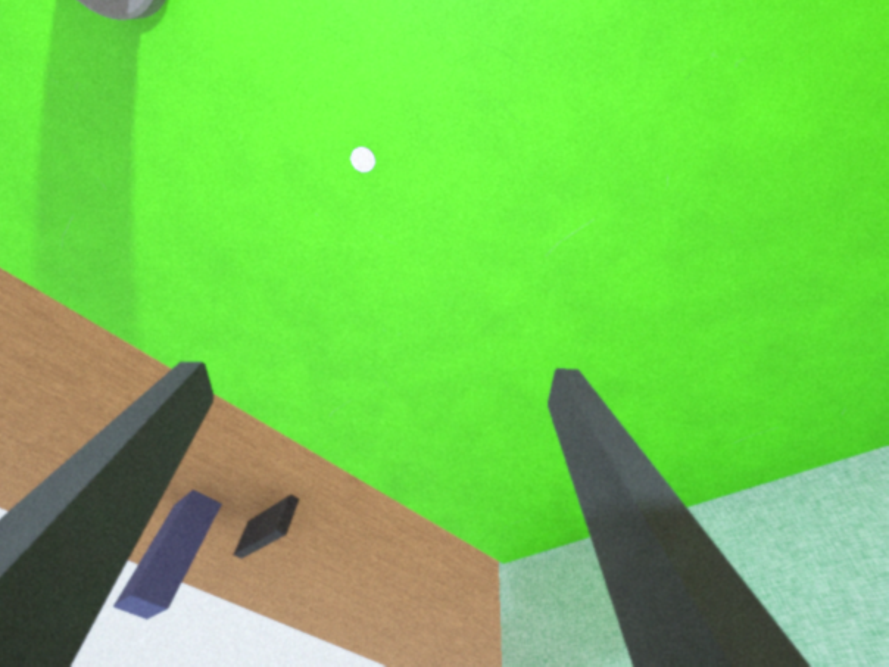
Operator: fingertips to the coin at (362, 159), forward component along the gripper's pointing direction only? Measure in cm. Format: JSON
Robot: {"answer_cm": 30}
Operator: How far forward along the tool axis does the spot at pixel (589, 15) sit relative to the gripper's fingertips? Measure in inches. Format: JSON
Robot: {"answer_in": 10}
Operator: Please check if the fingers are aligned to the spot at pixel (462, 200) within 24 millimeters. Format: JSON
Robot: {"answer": false}
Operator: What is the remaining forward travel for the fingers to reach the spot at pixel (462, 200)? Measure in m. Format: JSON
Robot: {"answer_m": 0.29}
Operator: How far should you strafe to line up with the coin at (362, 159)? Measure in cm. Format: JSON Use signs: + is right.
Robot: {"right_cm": -4}
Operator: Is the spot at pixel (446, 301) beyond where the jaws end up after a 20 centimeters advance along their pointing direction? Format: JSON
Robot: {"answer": true}
